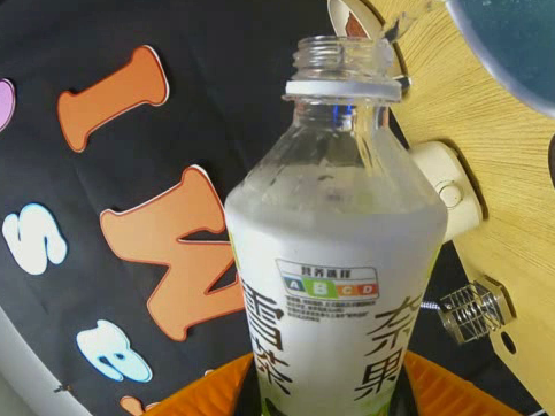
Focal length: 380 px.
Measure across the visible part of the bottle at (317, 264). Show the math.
True span ≈ 5.0 cm
Edges: (239, 277), (439, 246)
Apparent span = sqrt((439 - 239)^2 + (277 - 246)^2) = 202 px
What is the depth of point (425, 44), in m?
0.36
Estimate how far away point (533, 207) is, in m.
0.33
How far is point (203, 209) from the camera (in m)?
0.66
